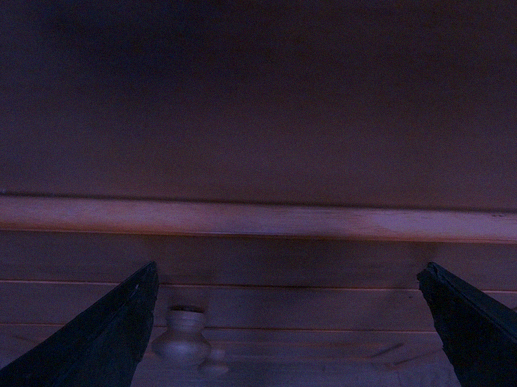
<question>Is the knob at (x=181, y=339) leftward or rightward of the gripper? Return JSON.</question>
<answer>{"value": "left"}</answer>
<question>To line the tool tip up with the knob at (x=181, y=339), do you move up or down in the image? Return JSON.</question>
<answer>{"value": "down"}</answer>
